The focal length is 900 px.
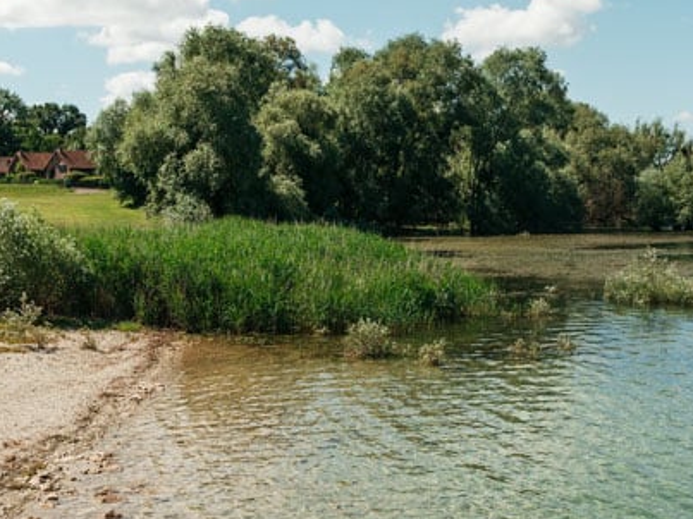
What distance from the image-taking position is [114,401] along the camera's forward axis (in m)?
18.2

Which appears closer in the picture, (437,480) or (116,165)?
(437,480)

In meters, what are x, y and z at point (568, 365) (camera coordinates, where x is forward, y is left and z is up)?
(23.00, -5.51, -2.63)

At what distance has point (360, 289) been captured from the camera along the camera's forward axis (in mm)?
28697

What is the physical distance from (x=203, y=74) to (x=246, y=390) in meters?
39.0

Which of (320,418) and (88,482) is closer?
(88,482)

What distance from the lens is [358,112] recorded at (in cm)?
7427

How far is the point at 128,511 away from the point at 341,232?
79.8 ft

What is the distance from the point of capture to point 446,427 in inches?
661

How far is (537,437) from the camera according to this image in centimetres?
1605

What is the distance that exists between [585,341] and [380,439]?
41.5ft

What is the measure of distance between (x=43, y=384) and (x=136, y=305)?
878 centimetres

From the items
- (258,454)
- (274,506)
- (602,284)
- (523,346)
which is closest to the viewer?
(274,506)

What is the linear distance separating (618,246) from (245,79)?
31167mm

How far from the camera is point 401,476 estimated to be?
44.9 ft

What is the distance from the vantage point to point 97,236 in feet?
94.9

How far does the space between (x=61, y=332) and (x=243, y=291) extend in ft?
18.1

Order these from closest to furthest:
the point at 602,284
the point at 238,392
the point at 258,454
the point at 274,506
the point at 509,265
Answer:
the point at 274,506
the point at 258,454
the point at 238,392
the point at 602,284
the point at 509,265

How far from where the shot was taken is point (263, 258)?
28792 millimetres

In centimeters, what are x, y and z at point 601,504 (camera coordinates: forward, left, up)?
(1264, -345, -333)

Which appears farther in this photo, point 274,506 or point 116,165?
point 116,165

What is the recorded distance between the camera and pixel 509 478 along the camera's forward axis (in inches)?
537

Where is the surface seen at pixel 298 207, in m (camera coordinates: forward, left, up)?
(58.49, 3.20, 3.43)
